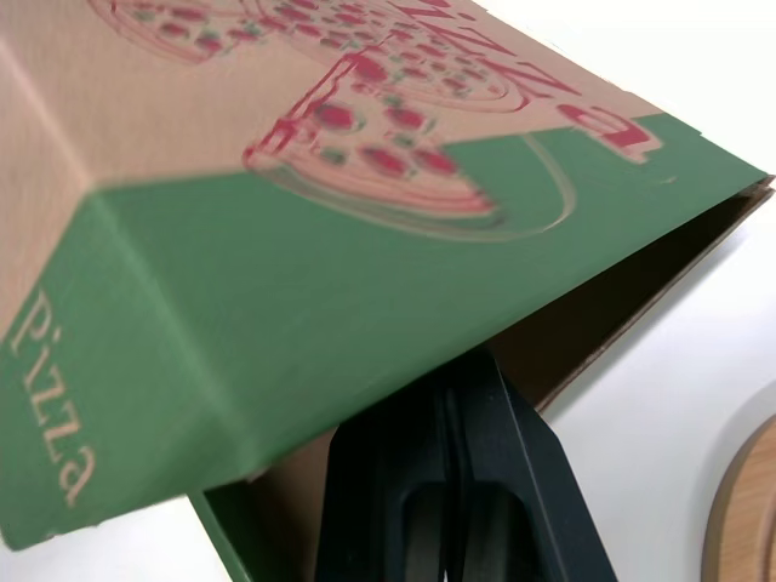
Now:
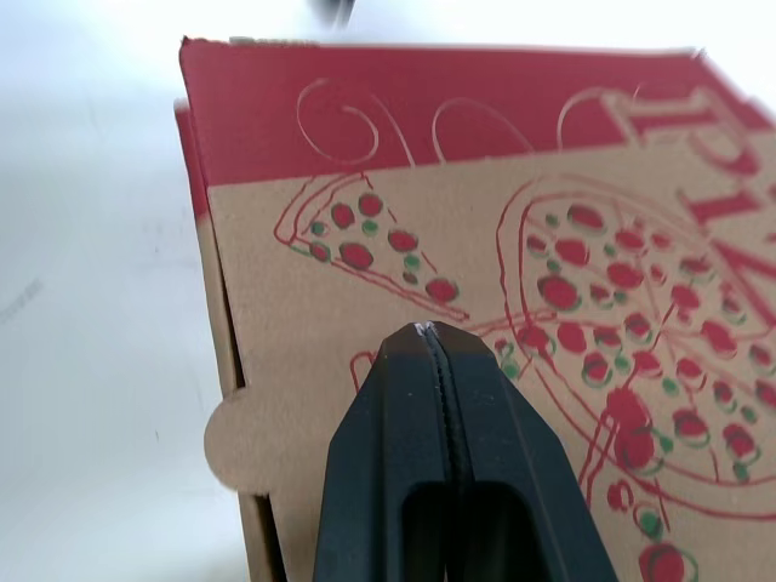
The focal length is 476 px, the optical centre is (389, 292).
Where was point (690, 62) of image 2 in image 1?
out of view
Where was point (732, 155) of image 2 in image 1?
out of view
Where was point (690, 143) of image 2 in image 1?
out of view
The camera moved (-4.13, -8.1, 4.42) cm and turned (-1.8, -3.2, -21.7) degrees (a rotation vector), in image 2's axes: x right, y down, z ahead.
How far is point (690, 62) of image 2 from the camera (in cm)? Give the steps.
Same point in image 1: out of view, so can't triangulate
Depth by eye ≈ 19.6 cm
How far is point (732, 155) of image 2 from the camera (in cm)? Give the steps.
Same point in image 1: out of view, so can't triangulate
Depth by eye ≈ 16.8 cm
